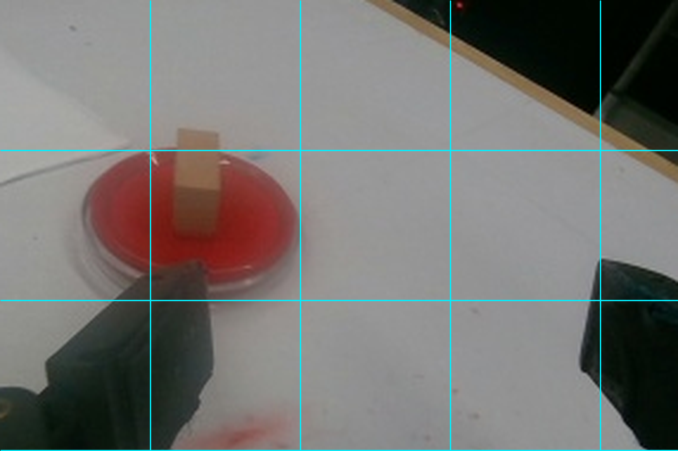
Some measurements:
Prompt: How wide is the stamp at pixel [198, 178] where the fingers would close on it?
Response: roughly 0.6 inches

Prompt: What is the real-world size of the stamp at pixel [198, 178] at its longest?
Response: roughly 1.6 inches

